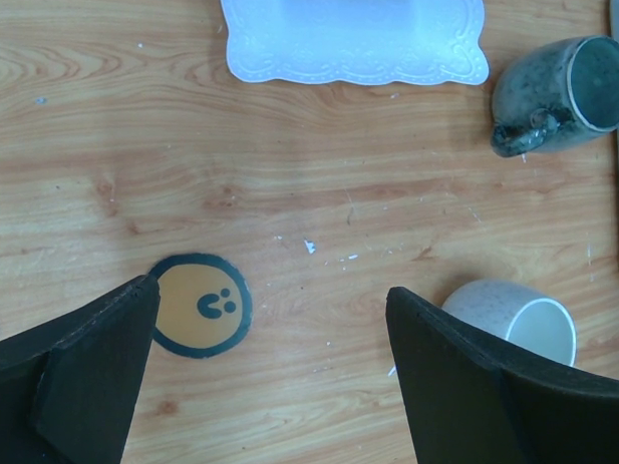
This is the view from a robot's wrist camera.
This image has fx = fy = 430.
Estimate how far the spot at pixel [120, 141] lies from the round yellow sticker at [201, 305] in the physical scene.
approx. 139 mm

Could you estimate how far the round yellow sticker at [201, 305] is from the camera?
approx. 336 mm

Okay, how far behind the spot at pixel [128, 68] does the spot at pixel [297, 400] sit?
approx. 53 mm

900 mm — is the spot at pixel [343, 74] closer than that to the camera?
yep

How far is the spot at pixel [233, 297] from the spot at pixel [89, 280]?
approx. 109 mm

